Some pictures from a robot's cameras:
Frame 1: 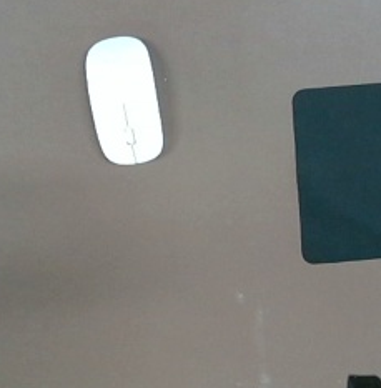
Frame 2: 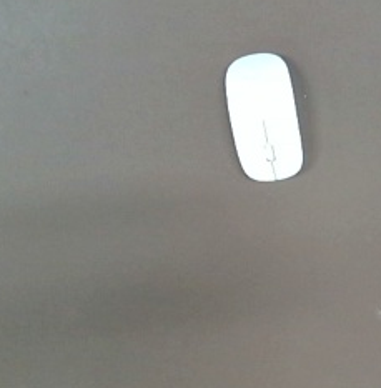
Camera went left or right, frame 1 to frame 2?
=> left
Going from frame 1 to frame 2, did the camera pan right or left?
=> left
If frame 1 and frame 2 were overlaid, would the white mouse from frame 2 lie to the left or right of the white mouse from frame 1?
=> right
